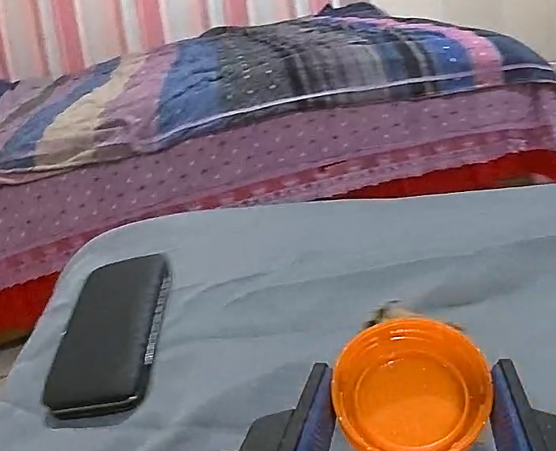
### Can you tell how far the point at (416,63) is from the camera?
It's roughly 43.2 inches from the lens.

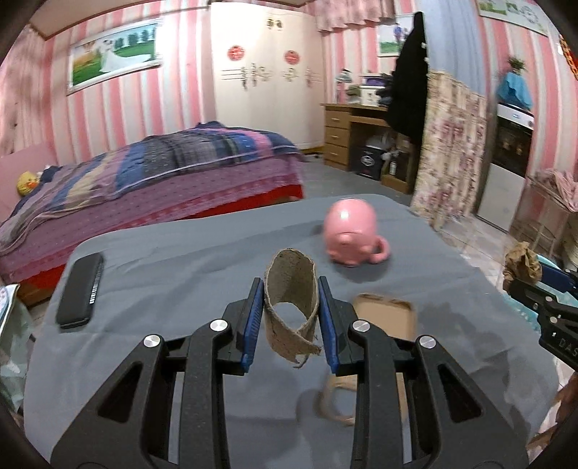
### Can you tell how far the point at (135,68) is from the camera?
It's roughly 66.5 inches from the lens.

